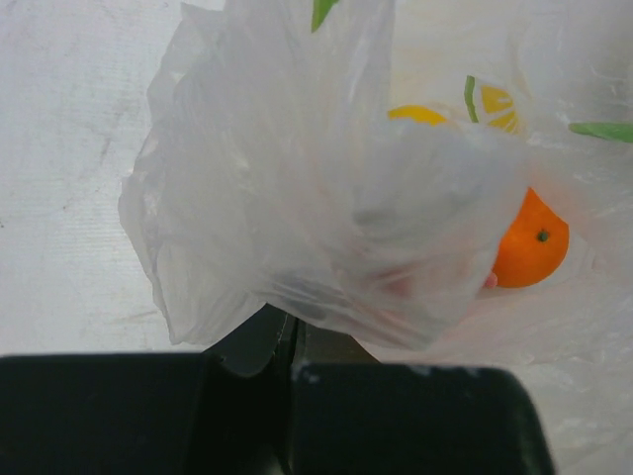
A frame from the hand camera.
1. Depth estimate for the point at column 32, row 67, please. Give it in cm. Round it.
In camera coordinates, the point at column 32, row 67 has a depth of 26 cm.
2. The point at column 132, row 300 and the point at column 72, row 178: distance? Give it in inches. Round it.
A straight line from the point at column 132, row 300 to the point at column 72, row 178 would be 4 in long.
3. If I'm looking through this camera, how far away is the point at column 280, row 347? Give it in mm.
In camera coordinates, the point at column 280, row 347 has a depth of 82 mm.
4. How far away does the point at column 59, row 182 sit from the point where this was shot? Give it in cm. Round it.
The depth of the point at column 59, row 182 is 26 cm.
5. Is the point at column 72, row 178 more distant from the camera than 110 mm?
Yes.
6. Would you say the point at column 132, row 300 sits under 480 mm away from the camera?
Yes.
